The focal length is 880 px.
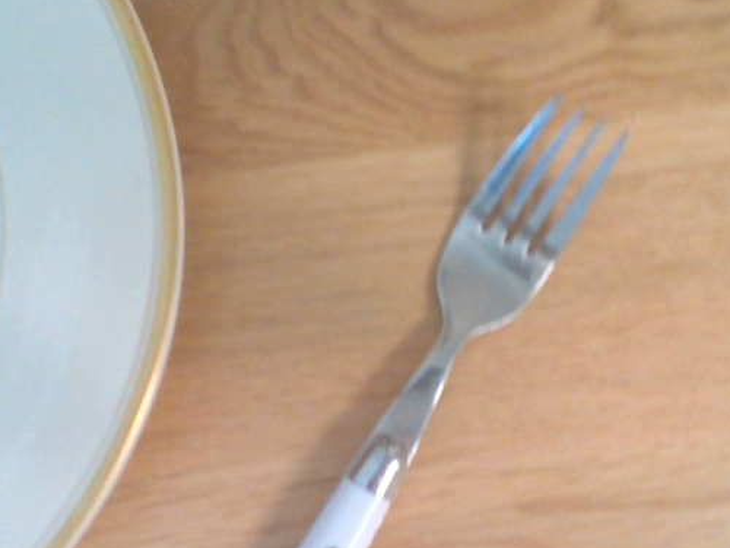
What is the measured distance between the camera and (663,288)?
0.23 metres

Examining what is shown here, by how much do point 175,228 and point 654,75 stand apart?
0.432 ft

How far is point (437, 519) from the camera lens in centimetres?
23.0

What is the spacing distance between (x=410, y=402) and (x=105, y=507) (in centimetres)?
8.3

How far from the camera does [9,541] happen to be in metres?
0.21

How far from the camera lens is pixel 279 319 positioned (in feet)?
0.76

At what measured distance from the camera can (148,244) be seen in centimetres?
21.0

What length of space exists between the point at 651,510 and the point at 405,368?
0.07 meters

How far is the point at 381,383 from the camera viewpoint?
0.759ft

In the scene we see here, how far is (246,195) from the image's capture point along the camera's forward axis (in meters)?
0.23

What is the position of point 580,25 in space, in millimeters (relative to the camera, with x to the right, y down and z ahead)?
(57, -66, 238)

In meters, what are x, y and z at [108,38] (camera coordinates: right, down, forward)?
(-0.061, -0.056, 0.212)

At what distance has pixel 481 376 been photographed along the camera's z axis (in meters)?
0.23

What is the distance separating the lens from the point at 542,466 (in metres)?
0.23

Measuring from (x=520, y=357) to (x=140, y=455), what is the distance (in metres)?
0.10

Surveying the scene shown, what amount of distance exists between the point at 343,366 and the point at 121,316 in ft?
0.19

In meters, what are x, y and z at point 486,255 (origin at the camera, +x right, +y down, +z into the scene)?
(0.032, -0.005, 0.230)

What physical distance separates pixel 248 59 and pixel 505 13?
0.07 metres
